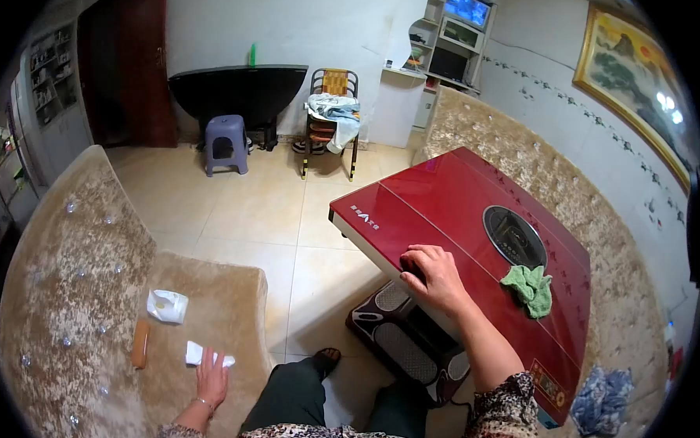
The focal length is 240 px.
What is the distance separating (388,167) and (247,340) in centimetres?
173.2

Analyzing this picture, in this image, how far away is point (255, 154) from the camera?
1882 millimetres

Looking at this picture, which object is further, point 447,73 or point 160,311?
point 447,73

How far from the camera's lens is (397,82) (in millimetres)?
1800

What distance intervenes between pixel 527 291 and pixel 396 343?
63.7cm

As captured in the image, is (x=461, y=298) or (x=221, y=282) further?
(x=221, y=282)

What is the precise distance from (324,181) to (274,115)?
74.8cm

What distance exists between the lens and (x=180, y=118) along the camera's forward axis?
1.654 meters

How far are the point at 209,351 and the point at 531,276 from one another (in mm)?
882

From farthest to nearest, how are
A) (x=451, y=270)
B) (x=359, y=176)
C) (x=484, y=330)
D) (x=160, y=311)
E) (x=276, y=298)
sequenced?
(x=359, y=176) → (x=276, y=298) → (x=160, y=311) → (x=451, y=270) → (x=484, y=330)

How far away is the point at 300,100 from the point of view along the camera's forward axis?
180.3 centimetres

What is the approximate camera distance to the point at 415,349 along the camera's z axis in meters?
0.879

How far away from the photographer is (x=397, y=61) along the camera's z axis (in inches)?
65.98

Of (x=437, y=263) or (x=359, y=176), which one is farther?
(x=359, y=176)

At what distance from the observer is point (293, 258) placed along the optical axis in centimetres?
124.2

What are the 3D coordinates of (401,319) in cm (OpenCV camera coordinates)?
(22.2, 42.3, 94.3)

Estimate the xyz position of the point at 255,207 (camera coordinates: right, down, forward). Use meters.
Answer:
(-0.606, -0.078, 1.477)

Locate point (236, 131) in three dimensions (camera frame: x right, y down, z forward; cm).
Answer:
(-81.4, -64.1, 153.2)

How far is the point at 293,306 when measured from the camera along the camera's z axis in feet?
3.421

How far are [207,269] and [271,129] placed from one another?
59.18 inches

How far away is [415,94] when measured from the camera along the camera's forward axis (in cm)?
195.7

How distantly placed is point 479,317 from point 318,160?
1814 mm

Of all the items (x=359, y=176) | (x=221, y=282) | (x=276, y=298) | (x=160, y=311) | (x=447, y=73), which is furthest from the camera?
(x=447, y=73)
